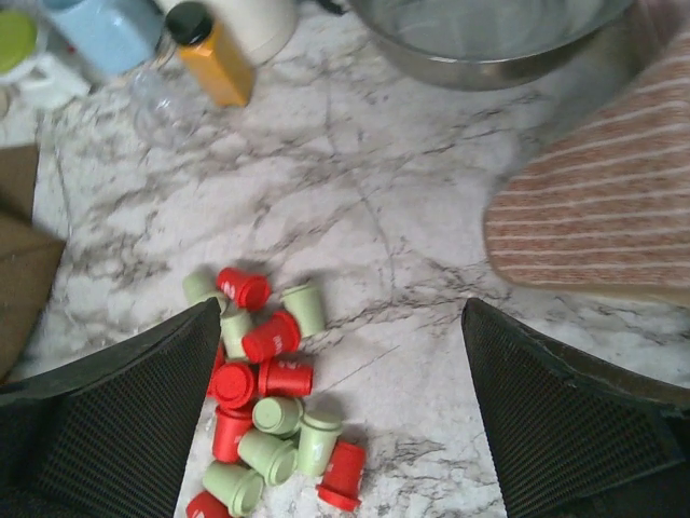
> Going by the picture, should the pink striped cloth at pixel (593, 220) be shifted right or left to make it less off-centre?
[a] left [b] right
a
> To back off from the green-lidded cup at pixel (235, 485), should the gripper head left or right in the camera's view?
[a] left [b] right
b
